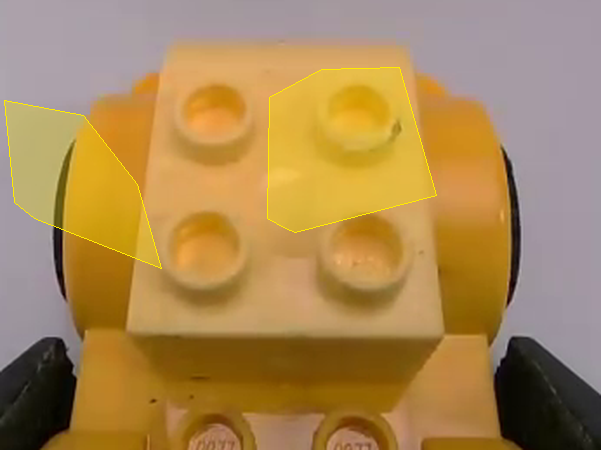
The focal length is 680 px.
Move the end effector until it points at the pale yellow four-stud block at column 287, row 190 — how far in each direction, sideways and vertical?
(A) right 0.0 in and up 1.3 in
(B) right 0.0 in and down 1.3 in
A

